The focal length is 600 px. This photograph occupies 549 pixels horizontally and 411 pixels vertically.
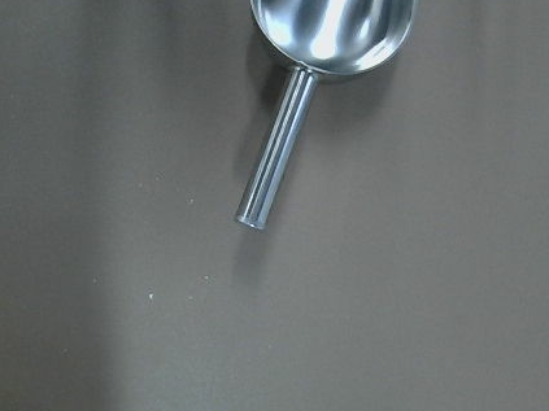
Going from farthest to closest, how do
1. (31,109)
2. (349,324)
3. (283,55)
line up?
1. (349,324)
2. (31,109)
3. (283,55)

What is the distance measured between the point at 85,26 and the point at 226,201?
0.14 meters

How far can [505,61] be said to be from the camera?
403mm

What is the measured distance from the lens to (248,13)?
0.38 metres

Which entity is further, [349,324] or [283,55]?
[349,324]

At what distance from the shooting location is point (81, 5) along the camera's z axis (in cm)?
37.1

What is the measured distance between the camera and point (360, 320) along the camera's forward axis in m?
0.40

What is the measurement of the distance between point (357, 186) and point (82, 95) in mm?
183

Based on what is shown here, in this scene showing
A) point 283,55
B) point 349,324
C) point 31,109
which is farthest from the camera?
point 349,324

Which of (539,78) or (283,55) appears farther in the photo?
(539,78)

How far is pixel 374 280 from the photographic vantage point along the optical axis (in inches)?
15.56

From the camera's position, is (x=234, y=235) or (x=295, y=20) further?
(x=234, y=235)

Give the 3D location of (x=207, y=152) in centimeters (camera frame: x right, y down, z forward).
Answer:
(-4.3, -3.4, 38.1)

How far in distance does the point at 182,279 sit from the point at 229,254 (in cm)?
3.4

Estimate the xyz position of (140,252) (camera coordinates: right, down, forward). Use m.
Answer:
(-0.085, 0.030, 0.377)

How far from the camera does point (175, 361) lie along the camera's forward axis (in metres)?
0.38

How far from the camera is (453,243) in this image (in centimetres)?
40.1

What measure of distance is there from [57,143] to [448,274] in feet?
0.87

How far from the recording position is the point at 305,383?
39.1 centimetres

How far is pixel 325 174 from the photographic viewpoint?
0.39m

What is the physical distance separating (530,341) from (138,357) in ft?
0.86

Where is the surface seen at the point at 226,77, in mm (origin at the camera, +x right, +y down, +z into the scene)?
(-30, -81, 382)
